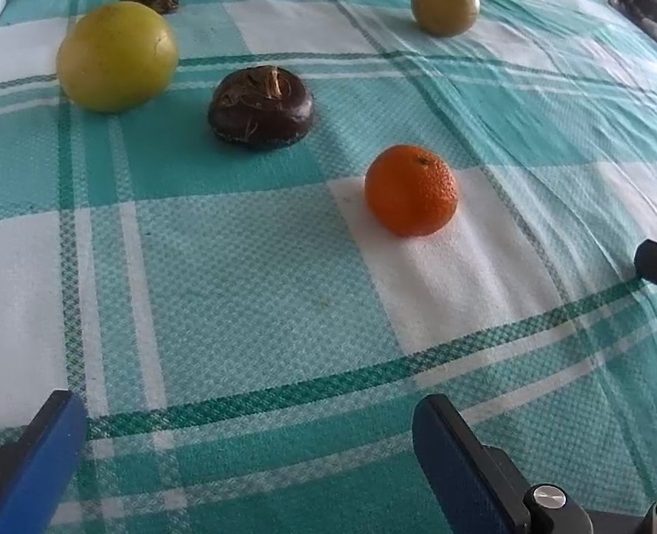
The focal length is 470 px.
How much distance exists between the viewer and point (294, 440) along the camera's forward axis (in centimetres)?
12.6

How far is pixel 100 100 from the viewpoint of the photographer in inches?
6.70

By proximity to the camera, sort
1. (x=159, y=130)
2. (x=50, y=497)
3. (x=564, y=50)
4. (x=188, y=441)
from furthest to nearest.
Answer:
(x=564, y=50), (x=159, y=130), (x=188, y=441), (x=50, y=497)

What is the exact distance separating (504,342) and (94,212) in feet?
0.501

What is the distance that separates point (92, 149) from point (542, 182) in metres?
0.214

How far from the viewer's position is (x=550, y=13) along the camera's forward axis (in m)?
0.446

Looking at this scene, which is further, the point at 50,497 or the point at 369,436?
the point at 369,436

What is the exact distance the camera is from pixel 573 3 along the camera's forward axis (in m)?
0.533

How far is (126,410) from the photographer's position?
0.118 metres

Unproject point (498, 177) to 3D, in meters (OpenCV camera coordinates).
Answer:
(0.083, -0.042, 0.217)

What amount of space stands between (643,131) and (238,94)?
0.338 metres

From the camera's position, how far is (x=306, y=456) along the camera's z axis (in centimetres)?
12.3

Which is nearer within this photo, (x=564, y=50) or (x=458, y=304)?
(x=458, y=304)

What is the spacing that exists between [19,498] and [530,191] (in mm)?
232

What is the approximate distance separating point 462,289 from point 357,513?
3.49 inches

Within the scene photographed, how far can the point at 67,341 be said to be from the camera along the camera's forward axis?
0.407ft

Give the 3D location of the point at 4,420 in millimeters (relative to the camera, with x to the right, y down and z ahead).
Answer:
(-89, 44, 104)

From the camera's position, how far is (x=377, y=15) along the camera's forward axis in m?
0.307

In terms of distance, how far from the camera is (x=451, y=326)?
15.9 cm

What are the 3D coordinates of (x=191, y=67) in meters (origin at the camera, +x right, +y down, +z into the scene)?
(-0.067, -0.103, 0.219)

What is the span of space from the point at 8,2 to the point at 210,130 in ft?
0.720

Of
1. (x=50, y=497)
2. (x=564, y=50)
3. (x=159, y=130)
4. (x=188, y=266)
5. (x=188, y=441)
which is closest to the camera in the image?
(x=50, y=497)
